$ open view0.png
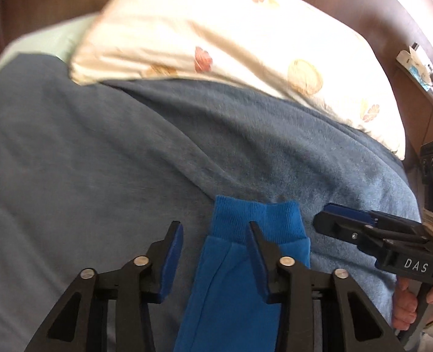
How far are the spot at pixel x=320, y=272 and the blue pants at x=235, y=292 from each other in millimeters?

around 72 millimetres

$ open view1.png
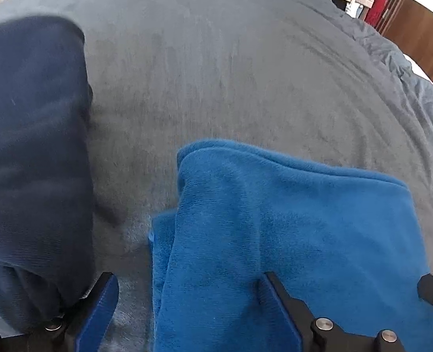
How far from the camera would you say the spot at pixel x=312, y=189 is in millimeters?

around 156 millimetres

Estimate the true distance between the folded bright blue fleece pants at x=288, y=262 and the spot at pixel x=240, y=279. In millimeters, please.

around 35 millimetres

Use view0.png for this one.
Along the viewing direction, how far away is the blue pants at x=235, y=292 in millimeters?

around 120 millimetres

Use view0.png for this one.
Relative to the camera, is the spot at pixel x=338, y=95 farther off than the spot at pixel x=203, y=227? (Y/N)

Y

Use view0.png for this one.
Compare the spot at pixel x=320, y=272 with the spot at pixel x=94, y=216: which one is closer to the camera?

the spot at pixel x=320, y=272

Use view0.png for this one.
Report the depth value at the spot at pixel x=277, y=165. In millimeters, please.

around 173 millimetres

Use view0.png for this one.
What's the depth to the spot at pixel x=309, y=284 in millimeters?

around 60 millimetres

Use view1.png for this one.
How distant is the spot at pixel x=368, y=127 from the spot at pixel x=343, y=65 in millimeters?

around 212 millimetres

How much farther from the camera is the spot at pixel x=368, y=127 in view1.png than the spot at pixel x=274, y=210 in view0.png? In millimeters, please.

153 millimetres

